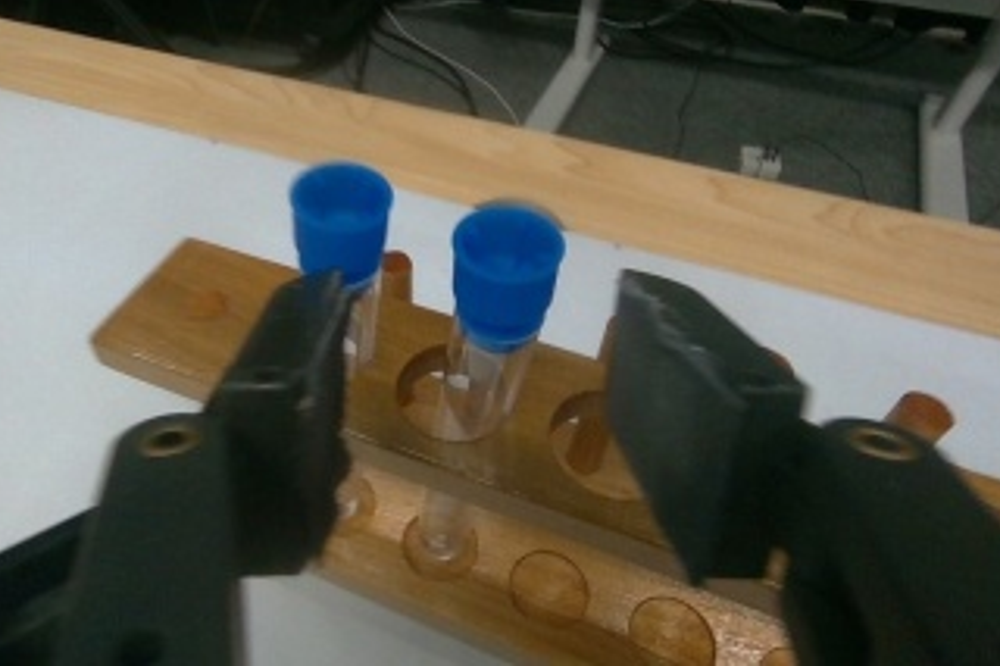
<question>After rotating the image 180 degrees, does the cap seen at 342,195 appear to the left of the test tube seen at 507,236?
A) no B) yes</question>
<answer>A</answer>
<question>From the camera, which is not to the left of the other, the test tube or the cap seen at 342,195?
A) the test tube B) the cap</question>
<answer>A</answer>
